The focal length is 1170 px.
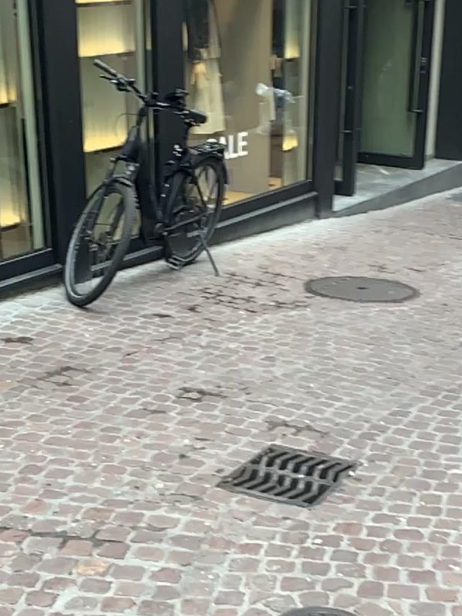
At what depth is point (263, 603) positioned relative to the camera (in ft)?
10.9

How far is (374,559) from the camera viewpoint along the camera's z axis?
361cm

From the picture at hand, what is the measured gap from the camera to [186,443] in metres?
4.61

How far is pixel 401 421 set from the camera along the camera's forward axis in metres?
4.89

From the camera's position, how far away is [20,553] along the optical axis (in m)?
3.63
